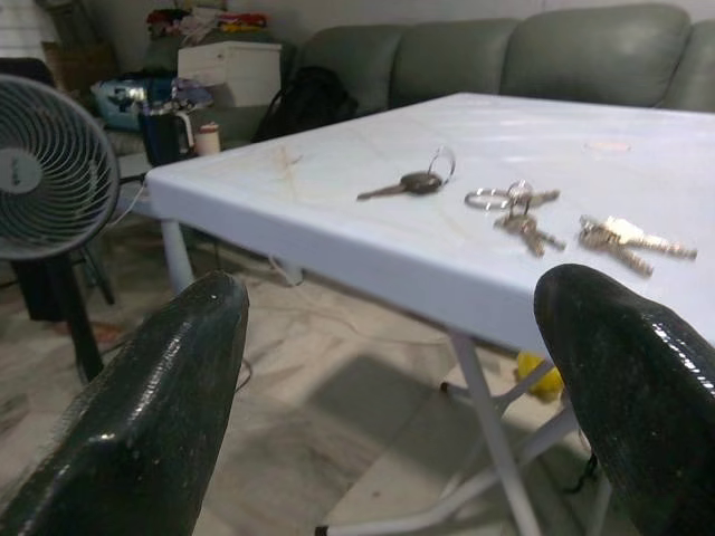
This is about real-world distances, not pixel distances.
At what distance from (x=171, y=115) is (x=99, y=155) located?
575mm

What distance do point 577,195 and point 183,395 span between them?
1.276 feet

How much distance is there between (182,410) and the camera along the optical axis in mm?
65

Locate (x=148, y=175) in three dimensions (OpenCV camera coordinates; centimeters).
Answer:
(-21.7, -9.0, 47.4)

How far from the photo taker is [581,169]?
46.4cm

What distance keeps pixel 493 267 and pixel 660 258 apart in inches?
4.16

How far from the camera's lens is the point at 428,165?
480 mm

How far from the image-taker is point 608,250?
0.289 m

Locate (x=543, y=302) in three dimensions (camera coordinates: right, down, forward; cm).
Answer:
(4.1, 0.9, 10.0)

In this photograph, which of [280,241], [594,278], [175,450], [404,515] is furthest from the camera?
[404,515]

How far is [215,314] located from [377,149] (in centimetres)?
50.3

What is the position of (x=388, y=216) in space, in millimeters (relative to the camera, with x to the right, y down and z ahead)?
(24, -36, 353)

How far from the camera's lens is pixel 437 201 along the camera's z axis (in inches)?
15.00

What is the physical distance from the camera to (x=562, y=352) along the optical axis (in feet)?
0.298

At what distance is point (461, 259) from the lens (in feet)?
0.924

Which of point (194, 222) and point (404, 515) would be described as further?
point (404, 515)

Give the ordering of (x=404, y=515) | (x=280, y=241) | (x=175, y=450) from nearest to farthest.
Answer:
(x=175, y=450) → (x=280, y=241) → (x=404, y=515)

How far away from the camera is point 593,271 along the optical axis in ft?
0.303

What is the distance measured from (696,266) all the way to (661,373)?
0.845ft

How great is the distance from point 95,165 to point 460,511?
35.11 inches

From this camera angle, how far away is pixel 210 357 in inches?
2.99

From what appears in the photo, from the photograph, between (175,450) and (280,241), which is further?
(280,241)

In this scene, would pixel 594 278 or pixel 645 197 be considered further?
pixel 645 197
